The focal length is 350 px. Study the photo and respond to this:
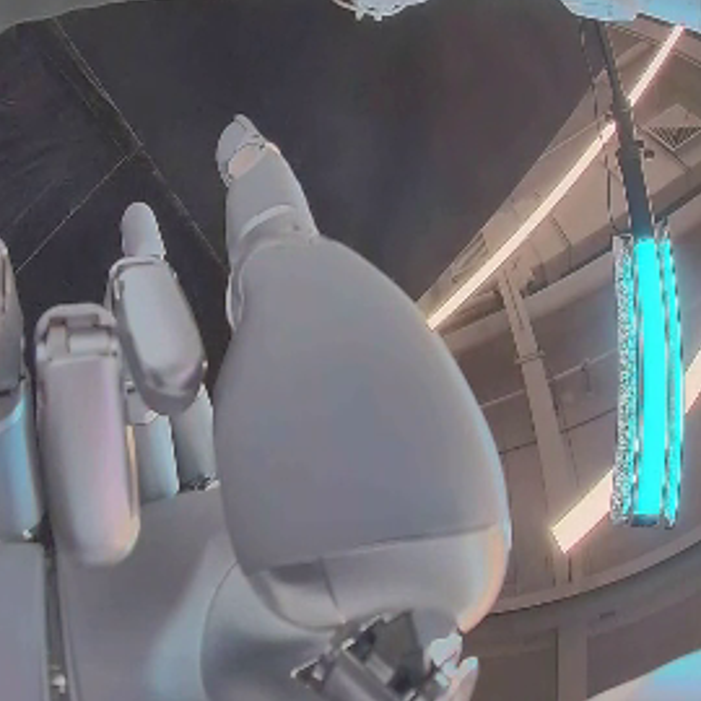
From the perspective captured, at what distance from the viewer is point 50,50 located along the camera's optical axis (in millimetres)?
463

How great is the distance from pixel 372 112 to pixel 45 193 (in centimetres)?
79.6

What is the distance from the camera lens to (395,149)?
87.6 cm

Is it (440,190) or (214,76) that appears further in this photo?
(440,190)

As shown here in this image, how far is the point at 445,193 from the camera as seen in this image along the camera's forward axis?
981mm

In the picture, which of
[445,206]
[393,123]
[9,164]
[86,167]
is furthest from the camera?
[445,206]

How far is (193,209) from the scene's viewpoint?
2.780 ft

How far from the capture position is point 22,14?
0.149m

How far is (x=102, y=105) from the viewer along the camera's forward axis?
60.9 cm

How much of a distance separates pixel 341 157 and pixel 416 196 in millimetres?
243

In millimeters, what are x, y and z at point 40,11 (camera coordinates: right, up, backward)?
(-273, 254, -169)

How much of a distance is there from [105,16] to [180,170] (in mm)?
376

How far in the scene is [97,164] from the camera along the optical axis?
0.624m

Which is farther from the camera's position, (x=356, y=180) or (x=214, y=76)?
(x=356, y=180)

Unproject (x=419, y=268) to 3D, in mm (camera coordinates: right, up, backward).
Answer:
(223, 200, -1118)

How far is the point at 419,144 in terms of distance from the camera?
34.64 inches

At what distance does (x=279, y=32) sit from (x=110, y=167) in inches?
19.42

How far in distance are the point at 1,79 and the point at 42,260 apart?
0.348 m

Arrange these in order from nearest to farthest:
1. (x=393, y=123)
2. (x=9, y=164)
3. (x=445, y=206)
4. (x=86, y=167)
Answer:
1. (x=9, y=164)
2. (x=86, y=167)
3. (x=393, y=123)
4. (x=445, y=206)

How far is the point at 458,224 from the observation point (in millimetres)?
1051

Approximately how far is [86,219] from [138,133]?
0.235m

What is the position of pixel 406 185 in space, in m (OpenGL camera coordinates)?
(0.168, 0.355, -0.943)

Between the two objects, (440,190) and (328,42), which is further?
(440,190)
